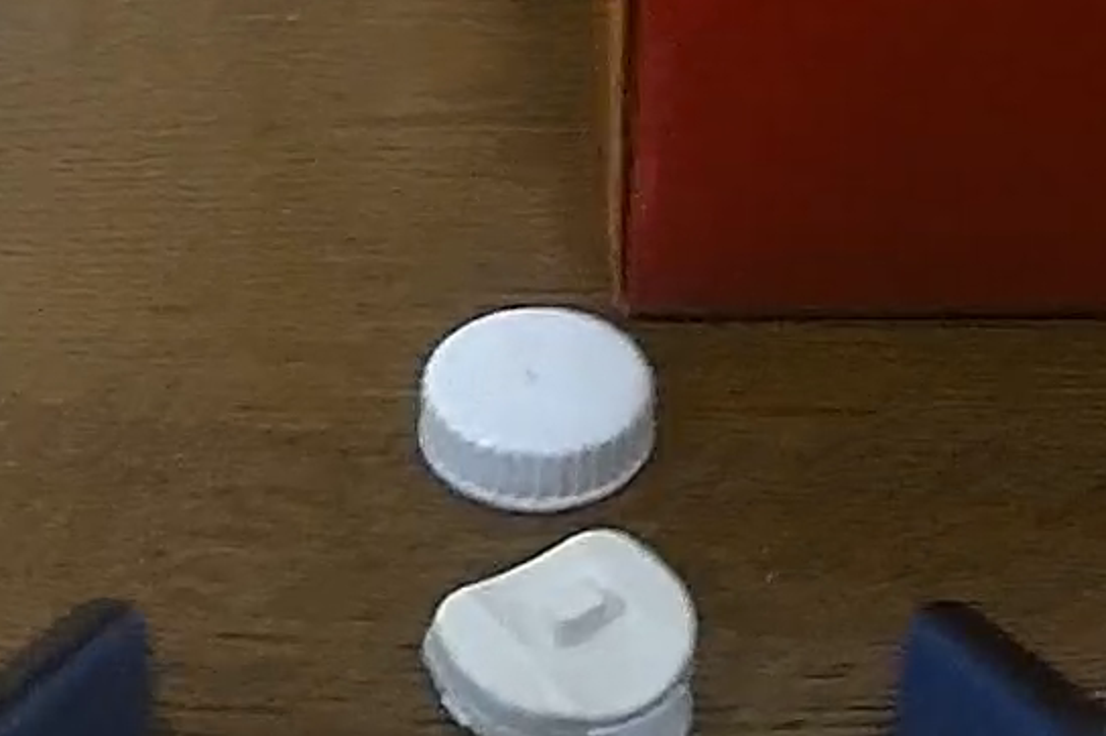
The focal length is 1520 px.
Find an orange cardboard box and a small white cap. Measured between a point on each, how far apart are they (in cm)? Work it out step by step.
Orange cardboard box: pixel (887, 90), depth ≈ 19.2 cm
Small white cap: pixel (537, 403), depth ≈ 19.0 cm
Gap in the image plane ≈ 6.0 cm
Depth gap = 19.2 - 19.0 = 0.2 cm
Total distance = √(gap in the image plane² + depth gap²) = √(6.0² + 0.2²) = 6.0 cm
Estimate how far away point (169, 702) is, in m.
0.165
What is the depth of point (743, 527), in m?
0.187
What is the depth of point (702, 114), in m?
0.195
